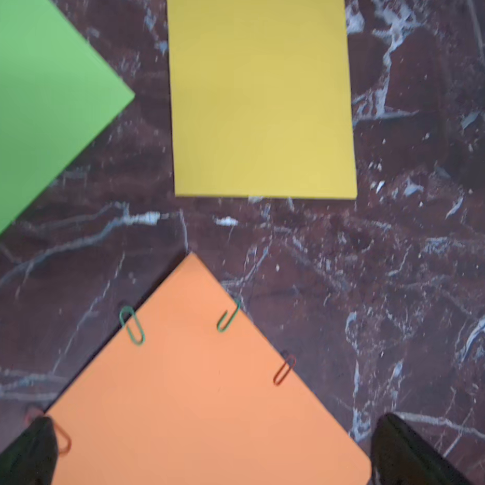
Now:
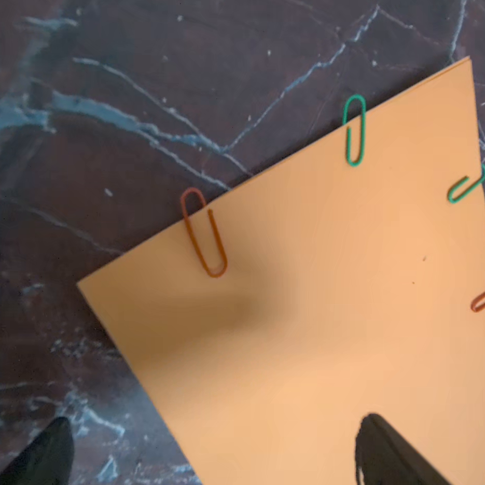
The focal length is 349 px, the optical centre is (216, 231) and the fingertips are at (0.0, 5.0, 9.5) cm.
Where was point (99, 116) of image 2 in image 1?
out of view
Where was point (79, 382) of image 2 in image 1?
out of view
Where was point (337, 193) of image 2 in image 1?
[135, 365]
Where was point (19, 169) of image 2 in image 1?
out of view
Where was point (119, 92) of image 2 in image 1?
out of view
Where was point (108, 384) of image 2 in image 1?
out of view
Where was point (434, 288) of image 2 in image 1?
[236, 387]
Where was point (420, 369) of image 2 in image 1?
[252, 443]
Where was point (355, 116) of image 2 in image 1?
[129, 318]
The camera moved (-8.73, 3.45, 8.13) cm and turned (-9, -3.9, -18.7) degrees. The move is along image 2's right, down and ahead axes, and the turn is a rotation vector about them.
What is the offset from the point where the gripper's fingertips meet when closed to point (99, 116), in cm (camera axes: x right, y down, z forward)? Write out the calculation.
In image 1: out of view, so can't triangulate
Estimated depth ≈ 9.3 cm
Right of the camera ≈ -3.1 cm
Down from the camera ≈ -2.9 cm
From the fingertips = (right, down, depth) − fingertips = (-3.1, -2.9, 9.3) − (0.0, 5.0, 9.5) = (-3.1, -7.9, -0.2) cm
Is that point where the fingertips would close? no
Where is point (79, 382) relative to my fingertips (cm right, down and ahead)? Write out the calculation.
In image 1: out of view, so can't triangulate
Estimated depth ≈ 10.5 cm
Right of the camera ≈ -4.1 cm
Down from the camera ≈ 4.3 cm
From the fingertips = (right, down, depth) − fingertips = (-4.1, 4.3, 10.5) − (0.0, 5.0, 9.5) = (-4.1, -0.7, 1.0) cm
Is that point where the fingertips would close? maybe
